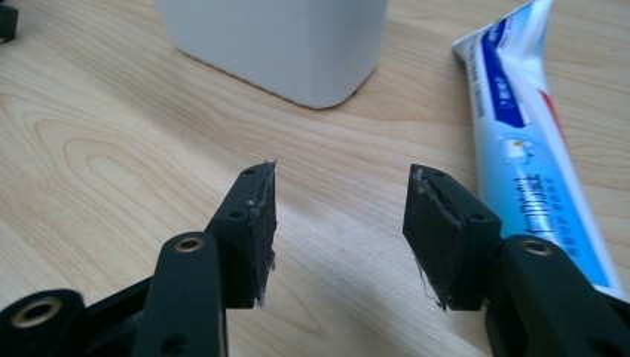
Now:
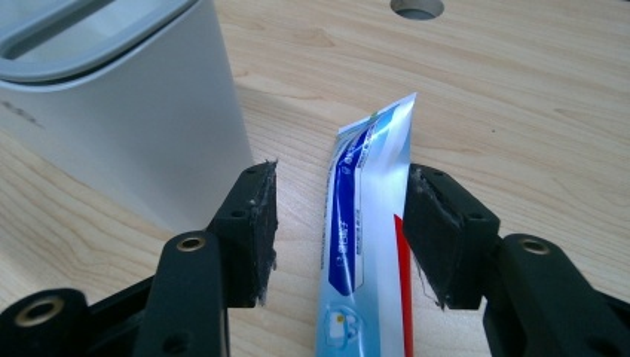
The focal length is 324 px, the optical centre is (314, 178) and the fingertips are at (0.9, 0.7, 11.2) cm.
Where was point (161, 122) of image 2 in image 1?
out of view
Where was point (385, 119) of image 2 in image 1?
[524, 8]
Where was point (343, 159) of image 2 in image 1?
[486, 39]
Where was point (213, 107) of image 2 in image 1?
out of view
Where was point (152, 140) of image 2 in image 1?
out of view
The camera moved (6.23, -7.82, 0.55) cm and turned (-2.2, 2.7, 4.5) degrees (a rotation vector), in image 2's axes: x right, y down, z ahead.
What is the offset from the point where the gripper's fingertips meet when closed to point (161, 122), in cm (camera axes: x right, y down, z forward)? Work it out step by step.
In image 1: out of view, so can't triangulate
Depth by eye: about 11.7 cm
Right of the camera = (x - centre x) * depth / focal length = (161 - 314) * 11.7 / 324 = -5.5 cm
Down from the camera = (y - centre y) * depth / focal length = (122 - 178) * 11.7 / 324 = -2.0 cm
From the fingertips = (right, down, depth) - fingertips = (-5.5, -2.0, 11.7) - (0.9, 0.7, 11.2) = (-6.4, -2.7, 0.5) cm
Between the fingers? no
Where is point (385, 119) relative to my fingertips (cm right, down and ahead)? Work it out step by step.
In image 1: (524, 8)
Lens distortion: small
Without the rotation = (524, 8) rotated by (2.2, -2.7, -4.5) degrees = (493, -19)
Shift in y = -19 - 119 = -138 px
Pixels from centre = -19 - 178 = -197 px
Depth = (focal length * move down - pixels from centre * move ahead) / shift = (324 * (-7.82) - (-197) * 0.55) / (-138) = (-2533.68 - (-108.35)) / (-138) = -2425.33 / (-138) = 17.6 cm
Right of the camera = (x - centre x) * depth / focal length = (385 - 314) * 17.6 / 324 = 3.9 cm
Down from the camera = (y - centre y) * depth / focal length = (119 - 178) * 17.6 / 324 = -3.2 cm
From the fingertips = (right, down, depth) - fingertips = (3.9, -3.2, 17.6) - (0.9, 0.7, 11.2) = (3.0, -3.9, 6.4) cm
Between the fingers? no
